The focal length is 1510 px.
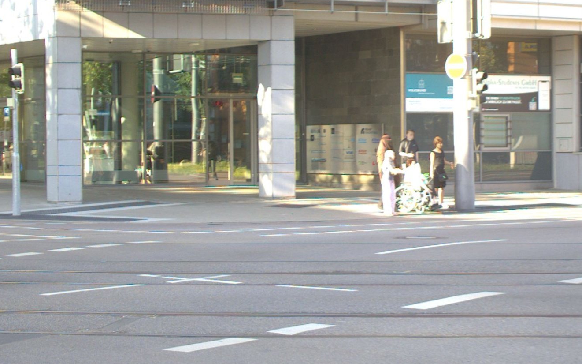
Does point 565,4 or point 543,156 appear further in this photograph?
point 543,156

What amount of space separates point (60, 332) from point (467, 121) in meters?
29.9

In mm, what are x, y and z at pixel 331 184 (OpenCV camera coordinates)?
(1134, 61, 42819)

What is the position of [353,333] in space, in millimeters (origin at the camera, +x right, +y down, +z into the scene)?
(467, 1127, 11303)

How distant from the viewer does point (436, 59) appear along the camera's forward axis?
4000cm

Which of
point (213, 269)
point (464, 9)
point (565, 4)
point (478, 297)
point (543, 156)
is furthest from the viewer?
point (543, 156)

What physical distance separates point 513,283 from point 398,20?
24.3m

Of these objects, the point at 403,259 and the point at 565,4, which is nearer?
the point at 403,259

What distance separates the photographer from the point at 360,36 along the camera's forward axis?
1643 inches

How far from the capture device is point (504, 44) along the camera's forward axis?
41094 millimetres

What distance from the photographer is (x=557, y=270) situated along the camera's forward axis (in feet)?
55.1

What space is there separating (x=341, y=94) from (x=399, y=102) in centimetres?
264

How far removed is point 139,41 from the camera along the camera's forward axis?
37580mm

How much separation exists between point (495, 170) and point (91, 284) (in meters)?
27.1

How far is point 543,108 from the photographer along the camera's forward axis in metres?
41.6

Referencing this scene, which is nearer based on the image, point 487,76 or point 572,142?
point 487,76

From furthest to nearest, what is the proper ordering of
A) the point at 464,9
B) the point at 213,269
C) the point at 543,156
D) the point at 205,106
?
1. the point at 205,106
2. the point at 543,156
3. the point at 464,9
4. the point at 213,269

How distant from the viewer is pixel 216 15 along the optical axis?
36418mm

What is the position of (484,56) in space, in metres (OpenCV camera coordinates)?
(4.50, -2.89, 34.98)

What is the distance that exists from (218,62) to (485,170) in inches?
315

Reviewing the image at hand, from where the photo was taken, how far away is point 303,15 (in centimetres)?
3712

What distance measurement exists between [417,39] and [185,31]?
686cm

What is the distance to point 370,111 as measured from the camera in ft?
136
